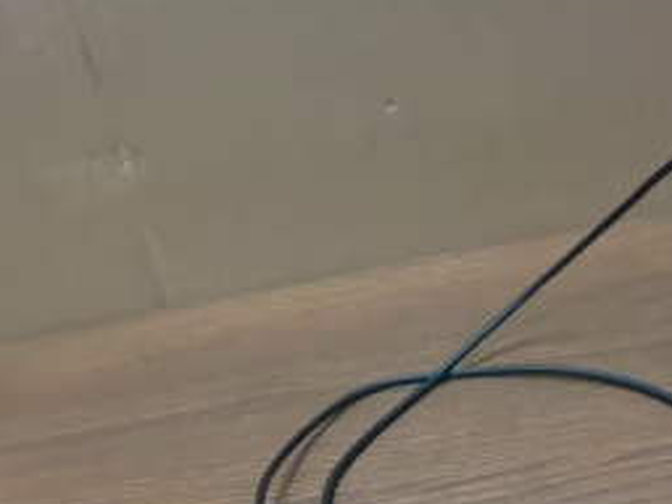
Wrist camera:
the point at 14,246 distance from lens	63.8 centimetres
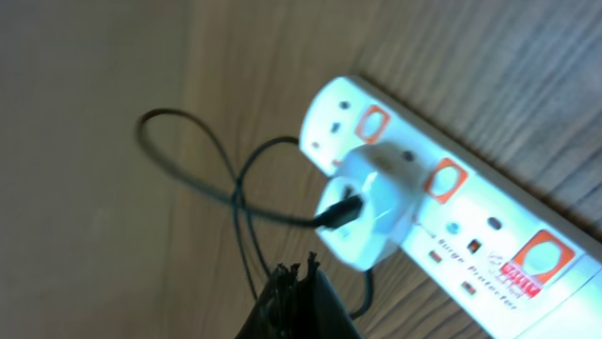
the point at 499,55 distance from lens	17.0 centimetres
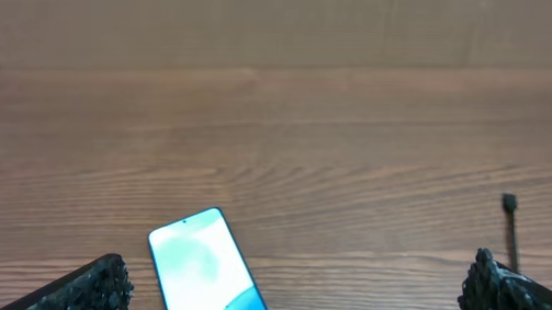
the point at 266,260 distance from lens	34.4 centimetres
